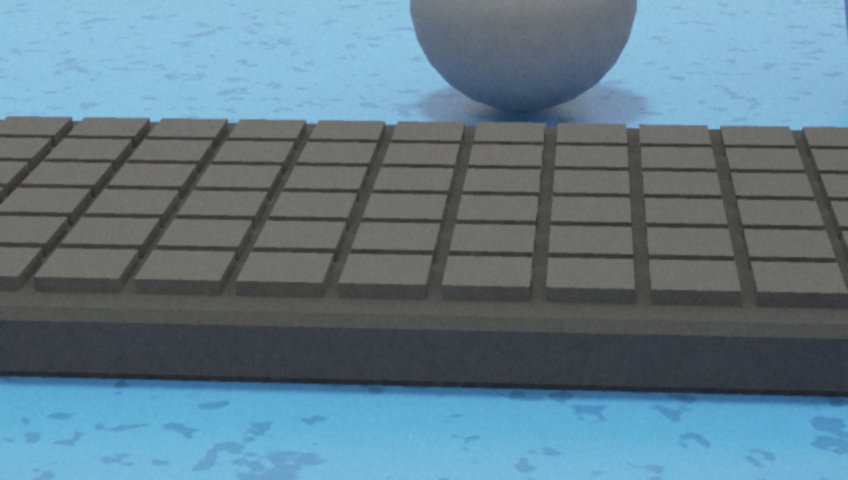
Measured from the camera, pixel (374, 187) is 404 mm away.
Ranking pixel (543, 42) and pixel (35, 224) by depth, the farther comes out as pixel (543, 42).
The distance separating pixel (493, 307) and pixel (400, 310) is roughly 17 mm.
Pixel (400, 310) sits 344 mm from the camera.
Looking through the camera, pixel (493, 307) is about 345 mm away.
From the viewpoint of this photo, pixel (313, 471) is 314 mm away.
